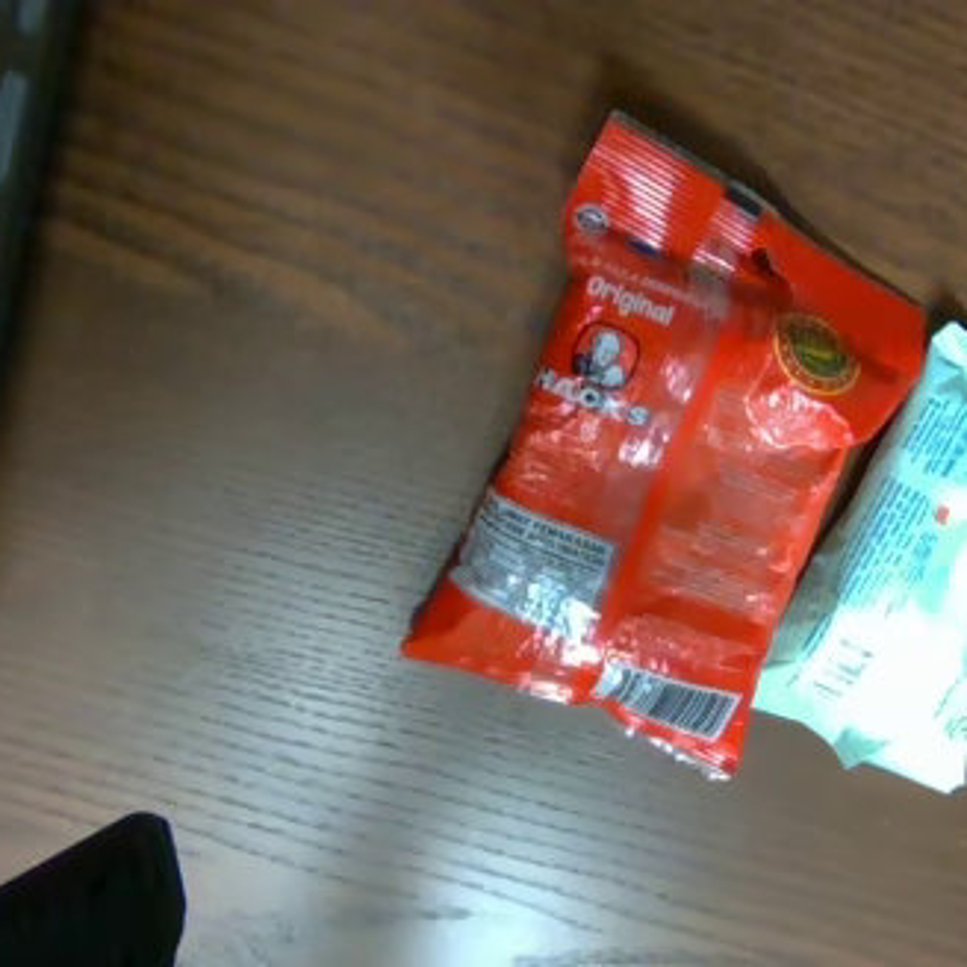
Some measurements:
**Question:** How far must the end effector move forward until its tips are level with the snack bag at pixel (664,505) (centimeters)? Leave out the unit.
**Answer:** 17.4

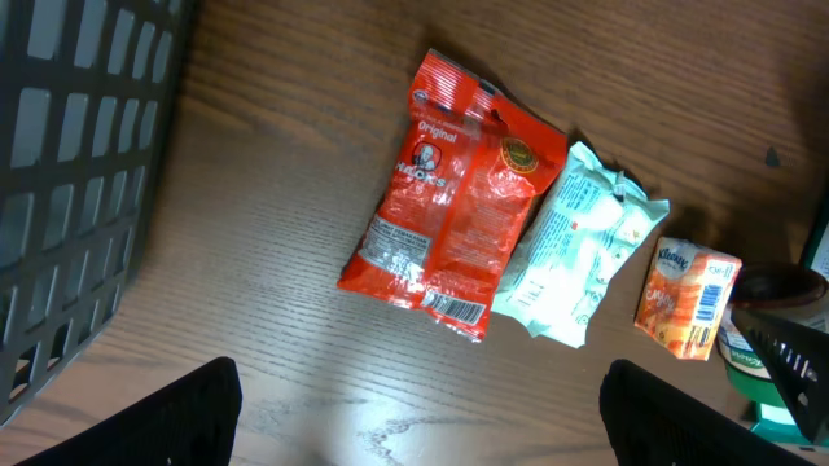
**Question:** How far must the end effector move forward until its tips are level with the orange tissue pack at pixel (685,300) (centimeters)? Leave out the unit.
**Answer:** 16.0

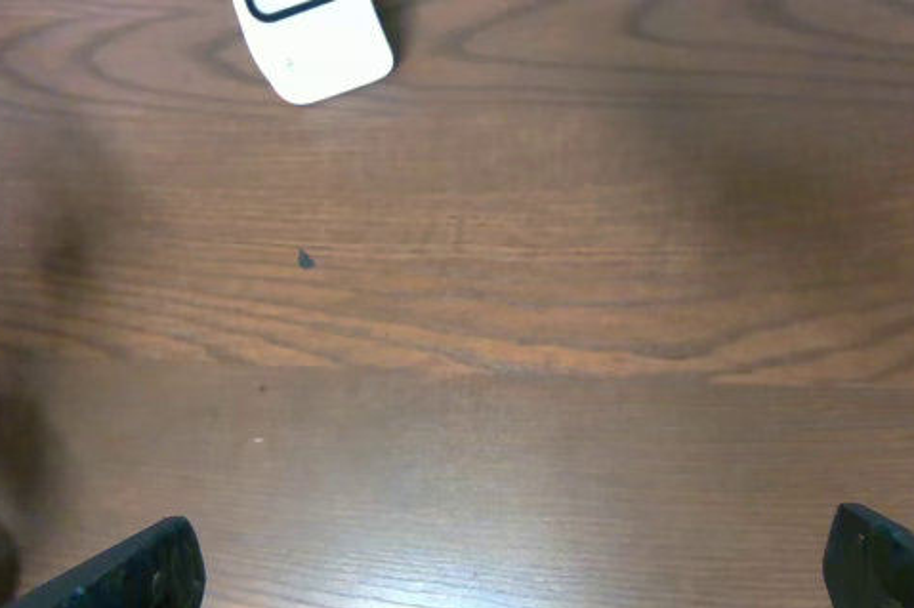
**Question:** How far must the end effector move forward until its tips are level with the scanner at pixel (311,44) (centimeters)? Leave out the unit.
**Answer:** 38.5

